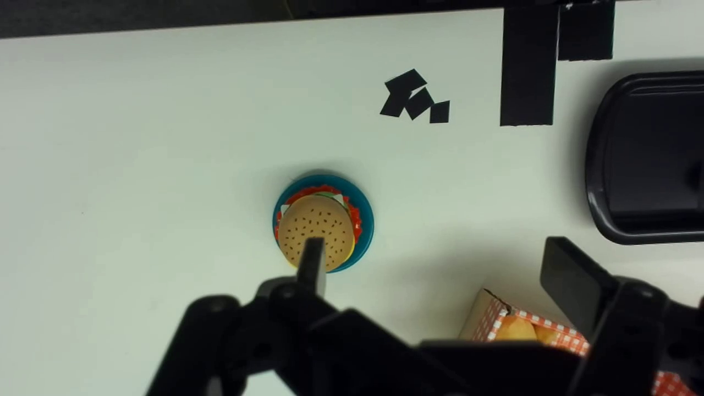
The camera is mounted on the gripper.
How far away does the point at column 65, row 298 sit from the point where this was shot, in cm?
43.3 cm.
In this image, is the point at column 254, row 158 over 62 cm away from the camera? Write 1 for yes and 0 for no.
0
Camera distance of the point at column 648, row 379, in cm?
7.6 cm.
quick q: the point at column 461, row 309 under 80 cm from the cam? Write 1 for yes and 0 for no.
1
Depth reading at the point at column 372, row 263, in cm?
42.0 cm.
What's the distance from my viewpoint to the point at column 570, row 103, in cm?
38.8 cm.
